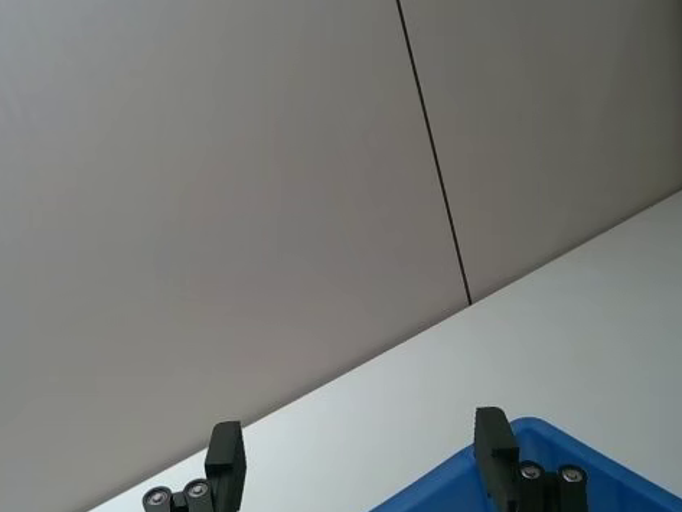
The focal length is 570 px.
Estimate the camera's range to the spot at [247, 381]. approximately 540 mm
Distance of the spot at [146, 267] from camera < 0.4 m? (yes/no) no
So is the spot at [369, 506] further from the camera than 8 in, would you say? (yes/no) yes
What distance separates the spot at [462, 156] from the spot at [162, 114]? approximately 321 mm
